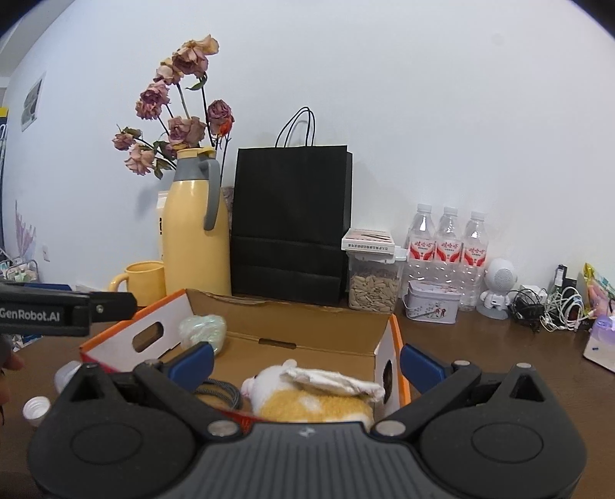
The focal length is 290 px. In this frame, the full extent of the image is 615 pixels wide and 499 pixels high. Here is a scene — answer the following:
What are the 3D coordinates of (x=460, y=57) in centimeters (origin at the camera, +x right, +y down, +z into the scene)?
(37.2, -53.7, 46.6)

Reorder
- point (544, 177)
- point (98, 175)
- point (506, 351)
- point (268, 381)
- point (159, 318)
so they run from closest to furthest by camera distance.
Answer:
point (268, 381), point (159, 318), point (506, 351), point (544, 177), point (98, 175)

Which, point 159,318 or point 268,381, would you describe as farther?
point 159,318

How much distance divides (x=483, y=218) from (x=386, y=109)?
13.05 inches

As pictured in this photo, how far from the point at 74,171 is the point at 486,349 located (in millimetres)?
1542

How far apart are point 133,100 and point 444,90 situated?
0.972m

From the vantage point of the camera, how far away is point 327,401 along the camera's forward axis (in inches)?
8.83

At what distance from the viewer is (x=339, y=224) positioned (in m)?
0.545

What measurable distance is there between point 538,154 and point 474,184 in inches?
8.44

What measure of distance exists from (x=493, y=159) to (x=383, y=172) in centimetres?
27.5

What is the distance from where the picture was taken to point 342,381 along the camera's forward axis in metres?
0.226

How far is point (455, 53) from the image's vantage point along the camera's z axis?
0.466 metres

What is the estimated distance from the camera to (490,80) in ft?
1.515

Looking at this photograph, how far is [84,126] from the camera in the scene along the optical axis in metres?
0.810

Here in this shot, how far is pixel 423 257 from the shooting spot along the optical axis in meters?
0.578

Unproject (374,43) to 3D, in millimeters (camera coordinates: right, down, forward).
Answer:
(164, -575, 514)

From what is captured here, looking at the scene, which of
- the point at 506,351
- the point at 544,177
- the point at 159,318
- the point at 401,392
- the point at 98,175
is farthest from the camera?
the point at 98,175

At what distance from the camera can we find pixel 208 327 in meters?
0.352

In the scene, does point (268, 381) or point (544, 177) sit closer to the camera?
point (268, 381)

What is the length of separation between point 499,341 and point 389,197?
39.2cm

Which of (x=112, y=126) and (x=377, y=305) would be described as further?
(x=112, y=126)

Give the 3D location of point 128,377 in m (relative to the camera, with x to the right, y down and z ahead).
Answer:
(-0.060, 0.033, 0.077)

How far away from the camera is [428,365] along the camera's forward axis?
105 millimetres
